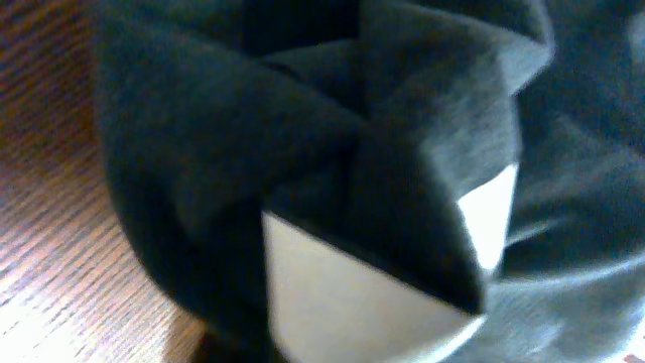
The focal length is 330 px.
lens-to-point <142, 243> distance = 7.4 cm
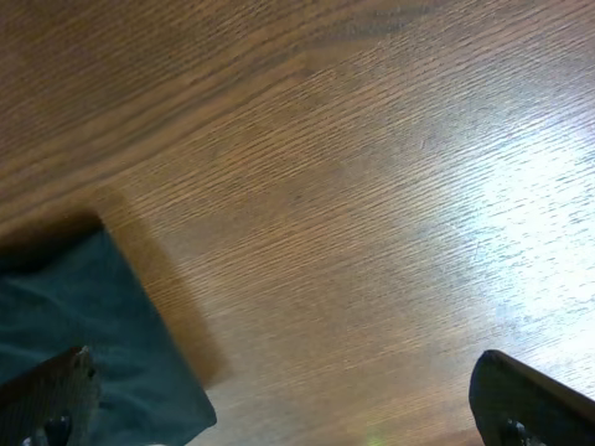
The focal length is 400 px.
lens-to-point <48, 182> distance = 20.9 cm
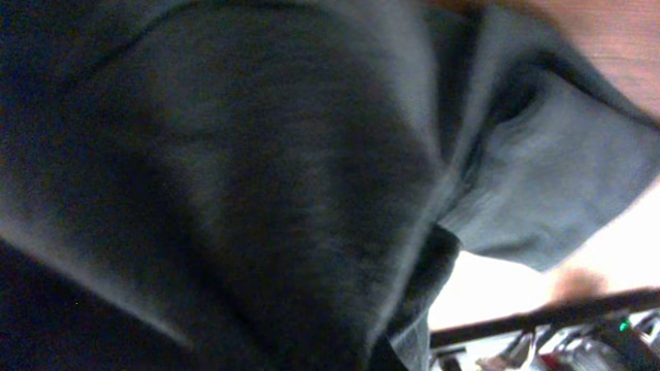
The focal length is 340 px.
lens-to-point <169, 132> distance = 17.2 cm
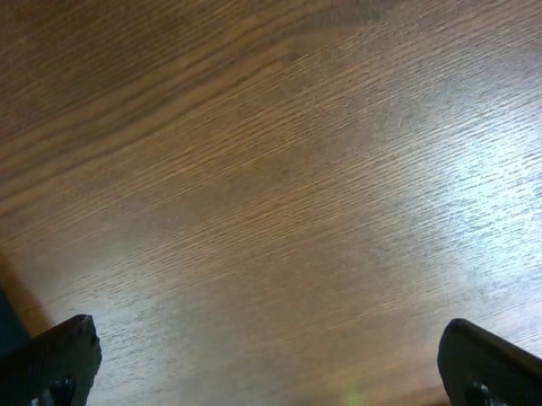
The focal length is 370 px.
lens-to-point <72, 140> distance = 20.6 cm
